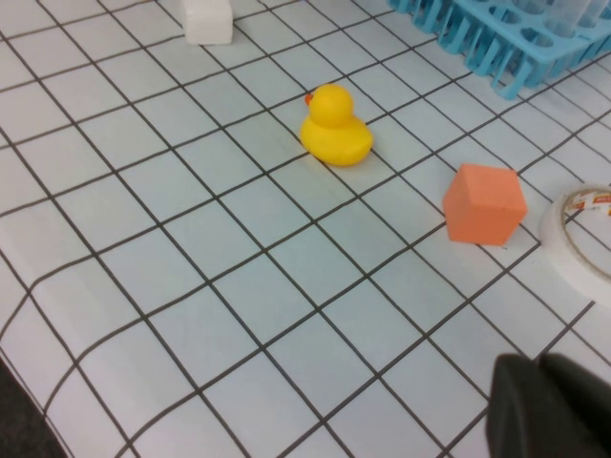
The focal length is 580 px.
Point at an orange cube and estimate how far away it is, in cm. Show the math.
Pixel: (484, 202)
Opposite edges: (443, 200), (526, 210)
Size in the image = √((526 − 443)² + (210 − 200)²) = 84 px
Real size ≈ 5.5 cm
Distance = focal length × real size / size in the image = 580 × 5.5 / 84 = 38.0 cm
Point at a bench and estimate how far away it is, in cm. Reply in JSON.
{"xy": [192, 239], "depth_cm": 34.1}
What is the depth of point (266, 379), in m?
0.297
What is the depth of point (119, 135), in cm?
38.1
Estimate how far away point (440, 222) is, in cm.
38.9
